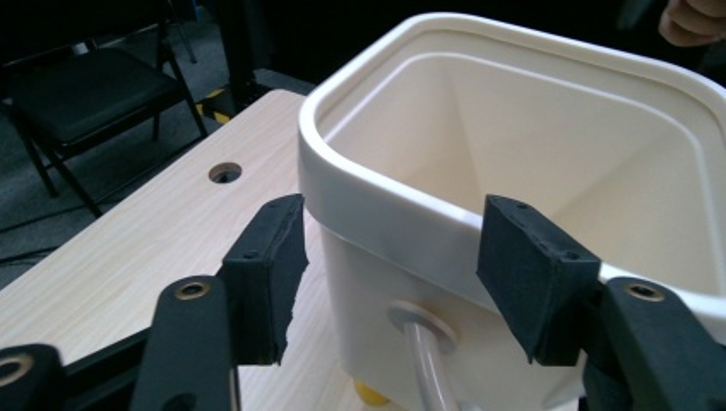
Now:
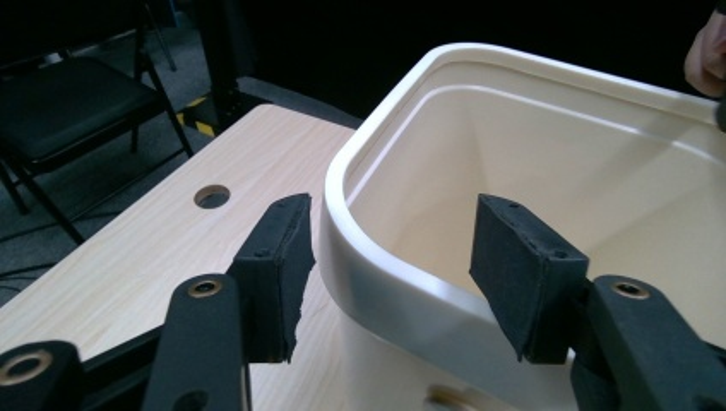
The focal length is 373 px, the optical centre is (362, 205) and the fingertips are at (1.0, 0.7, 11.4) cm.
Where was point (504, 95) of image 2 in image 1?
[479, 61]
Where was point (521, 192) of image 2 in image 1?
[499, 154]
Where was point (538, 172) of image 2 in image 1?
[512, 132]
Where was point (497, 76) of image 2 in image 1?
[472, 43]
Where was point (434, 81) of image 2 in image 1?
[412, 48]
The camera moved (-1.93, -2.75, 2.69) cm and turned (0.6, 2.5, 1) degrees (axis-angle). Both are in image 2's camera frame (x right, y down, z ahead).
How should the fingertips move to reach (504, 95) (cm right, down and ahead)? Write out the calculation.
Same point in image 1: (479, 61)
Lens distortion: small
With the camera's turn undone = (479, 61) rotated by (-0.6, -2.5, -1) degrees = (458, 65)
Disparity in x = 458 − 504 = -46 px
Pixels from centre = 458 − 362 = 96 px
Depth = (focal length × move right − pixels from centre × move ahead) ÷ disparity = (373 × (-1.93) − 96 × 2.69) ÷ (-46) = (-719.89 − 258.24) ÷ (-46) = -978.13 ÷ (-46) = 21.3 cm
Right of the camera = (x − centre x) × depth ÷ focal length = (504 − 362) × 21.3 ÷ 373 = 8.1 cm
Down from the camera = (y − centre y) × depth ÷ focal length = (95 − 205) × 21.3 ÷ 373 = -6.3 cm
From the fingertips = (right, down, depth) − fingertips = (8.1, -6.3, 21.3) − (1.0, 0.7, 11.4) = (7.1, -7.0, 9.9) cm
Would the fingertips close on that exact spot? no
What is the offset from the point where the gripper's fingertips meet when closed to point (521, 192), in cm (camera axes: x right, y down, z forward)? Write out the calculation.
Same point in image 1: (499, 154)
Lens distortion: small
With the camera's turn undone = (499, 154) rotated by (-0.6, -2.5, -1) degrees = (480, 156)
Disparity in x = 480 − 521 = -41 px
Pixels from centre = 480 − 362 = 118 px
Depth = (focal length × move right − pixels from centre × move ahead) ÷ disparity = (373 × (-1.93) − 118 × 2.69) ÷ (-41) = (-719.89 − 317.42) ÷ (-41) = -1037.31 ÷ (-41) = 25.3 cm
Right of the camera = (x − centre x) × depth ÷ focal length = (521 − 362) × 25.3 ÷ 373 = 10.8 cm
Down from the camera = (y − centre y) × depth ÷ focal length = (192 − 205) × 25.3 ÷ 373 = -0.9 cm
From the fingertips = (right, down, depth) − fingertips = (10.8, -0.9, 25.3) − (1.0, 0.7, 11.4) = (9.8, -1.6, 13.9) cm
Would the fingertips close on that exact spot? no
